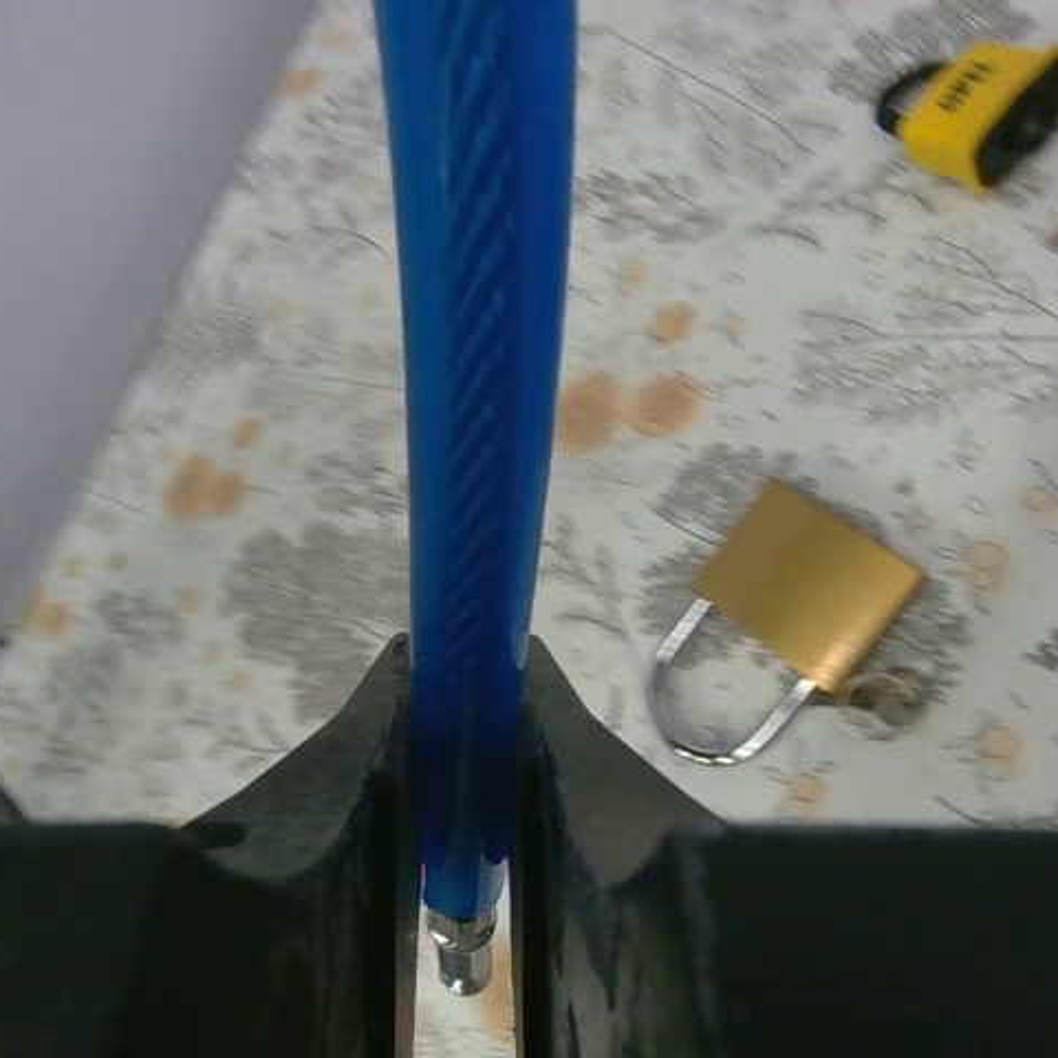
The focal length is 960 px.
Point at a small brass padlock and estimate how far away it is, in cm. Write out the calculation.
Pixel: (803, 578)
Edges: (683, 754), (848, 523)
Apparent span = sqrt((848 - 683)^2 + (754 - 523)^2) = 284 px
Real span: about 10.1 cm
Distance = focal length * real span / apparent span = 960 * 10.1 / 284 = 34.1 cm
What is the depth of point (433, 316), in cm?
7.4
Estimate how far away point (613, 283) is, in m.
0.439
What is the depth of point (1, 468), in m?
0.718
